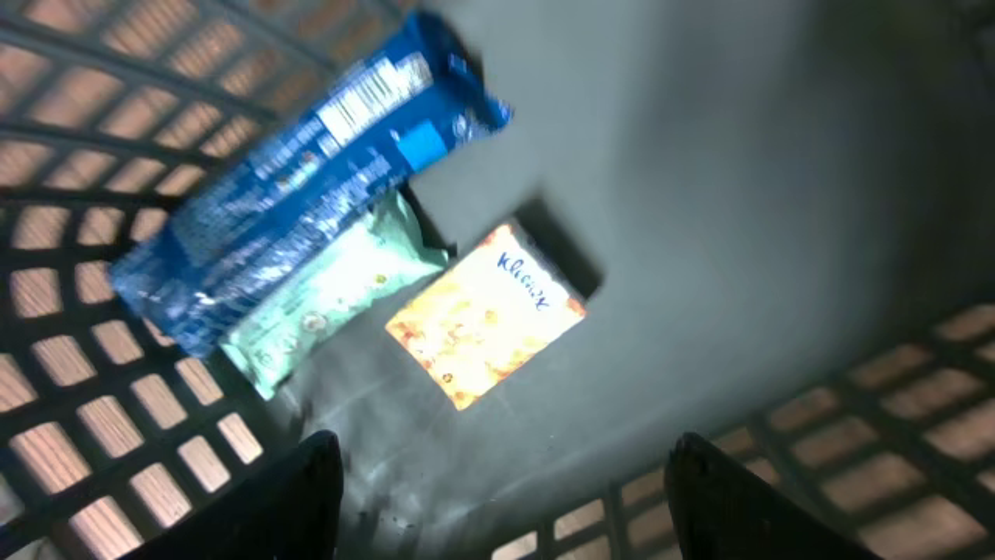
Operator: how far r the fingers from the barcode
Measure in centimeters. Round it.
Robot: 16 centimetres
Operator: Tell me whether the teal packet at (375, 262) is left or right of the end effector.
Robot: left
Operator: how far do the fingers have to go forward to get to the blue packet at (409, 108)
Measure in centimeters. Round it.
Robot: 14 centimetres
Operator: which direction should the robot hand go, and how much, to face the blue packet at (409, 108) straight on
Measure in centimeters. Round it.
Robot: left 4 centimetres, up 5 centimetres
